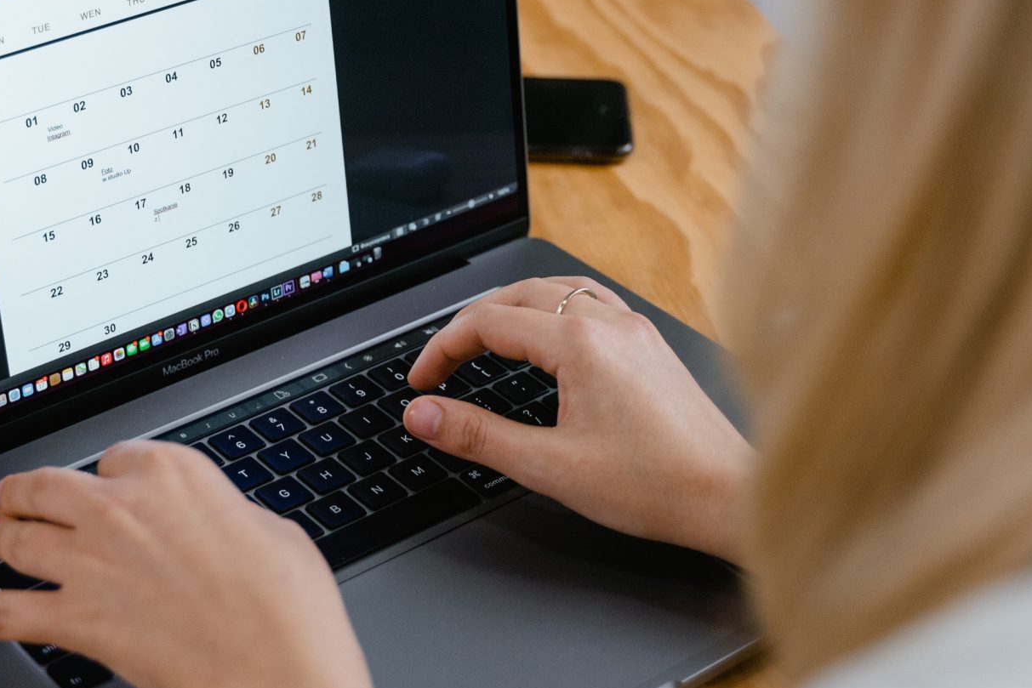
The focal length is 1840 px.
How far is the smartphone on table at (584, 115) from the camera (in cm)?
103.9
